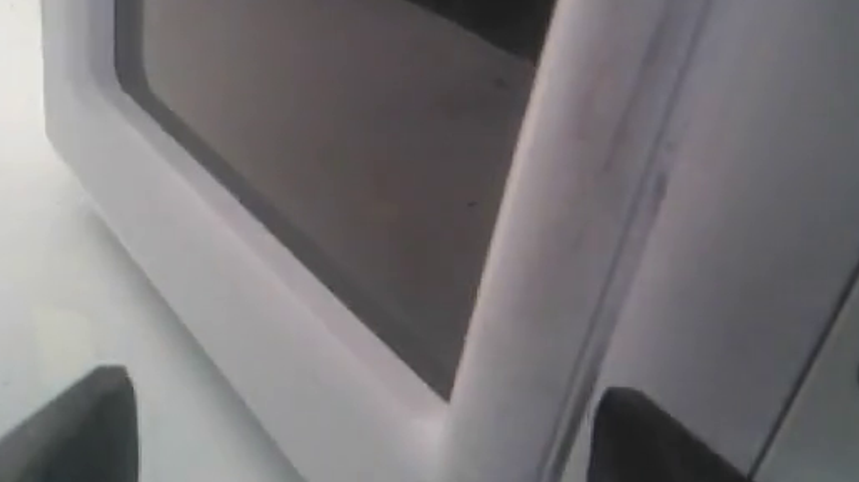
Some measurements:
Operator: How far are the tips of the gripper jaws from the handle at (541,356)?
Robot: about 3.2cm
